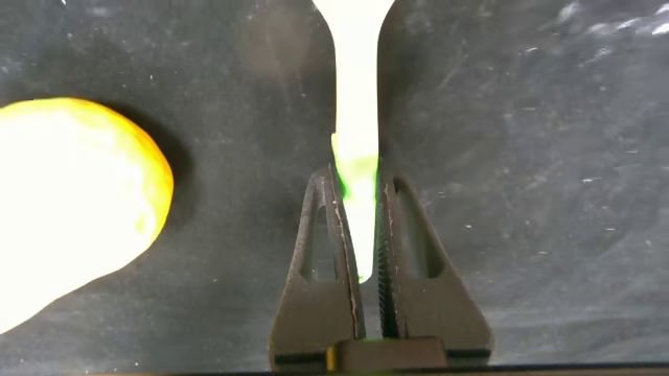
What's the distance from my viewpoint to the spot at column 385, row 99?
Around 6.0 inches
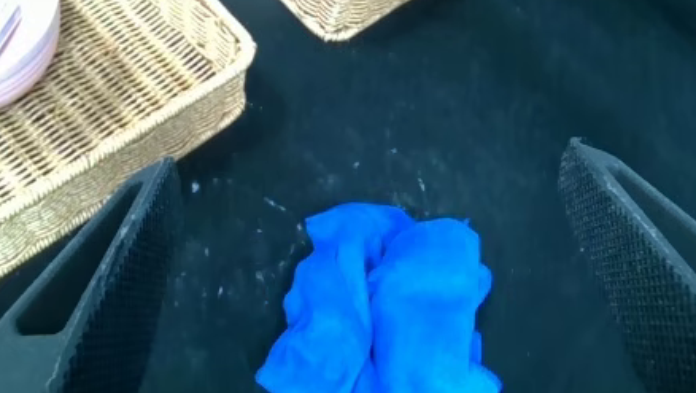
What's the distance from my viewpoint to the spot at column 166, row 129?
Around 12.9 inches
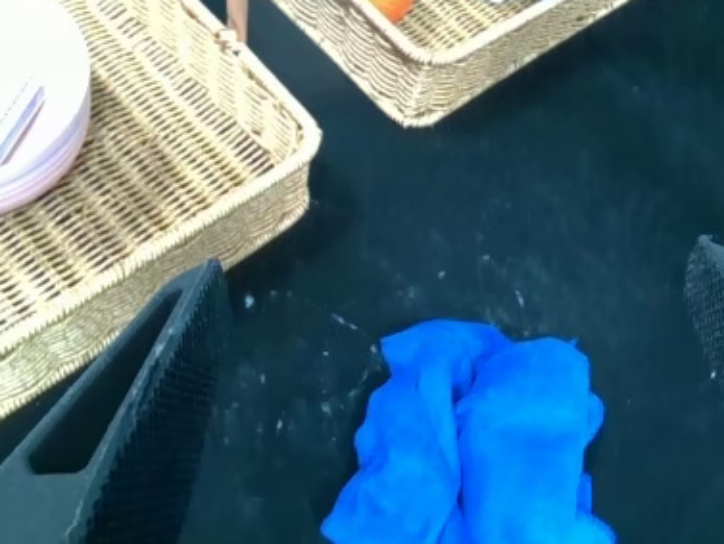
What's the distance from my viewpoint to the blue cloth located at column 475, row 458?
Around 12.3 inches
